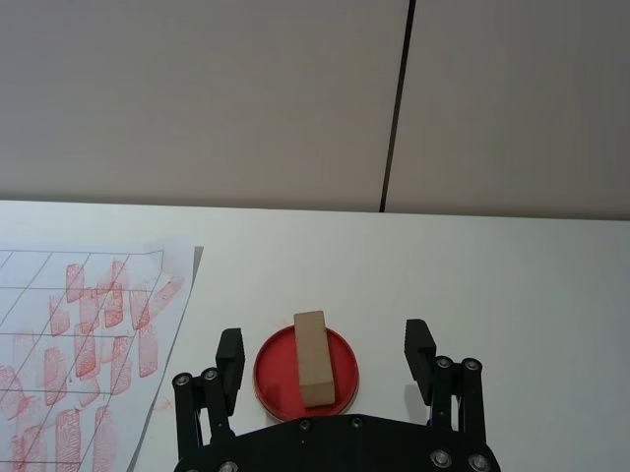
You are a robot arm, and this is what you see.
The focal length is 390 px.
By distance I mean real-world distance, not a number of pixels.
- Calculate the distance from the point at [246, 315] to the point at [145, 379].
- My estimate is 7.6 cm.
- Judging from the image, how far is the point at [322, 167] from the point at [386, 358]?
- They're about 15.9 cm apart.
- How far does the point at [386, 358] lie from the point of view of this shot?
- Close to 25.6 cm.
- What's the distance from my viewpoint to the point at [246, 315]?
- Its depth is about 27.8 cm.
